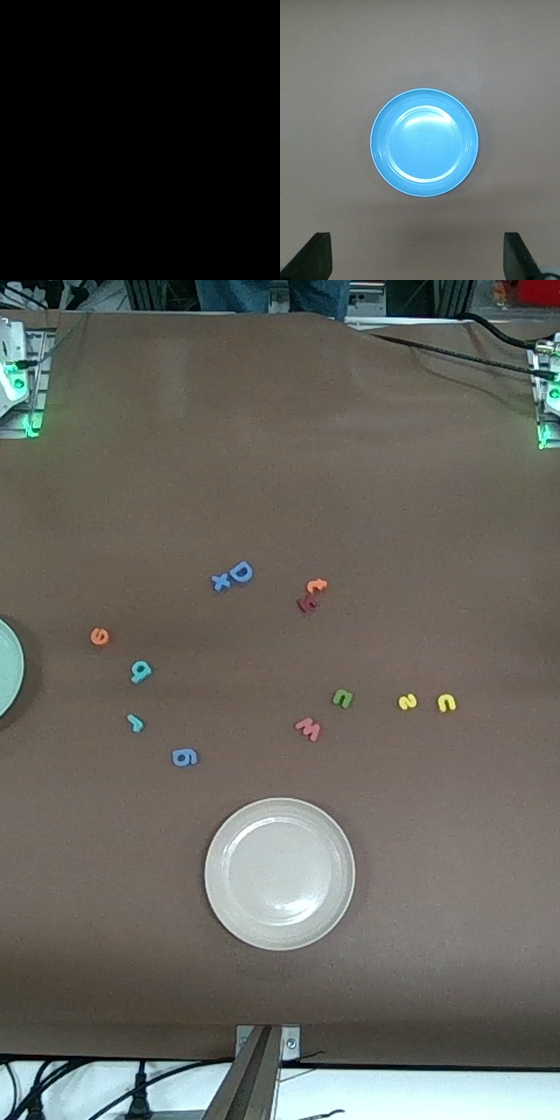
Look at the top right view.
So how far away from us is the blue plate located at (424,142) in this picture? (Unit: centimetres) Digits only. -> 55.0
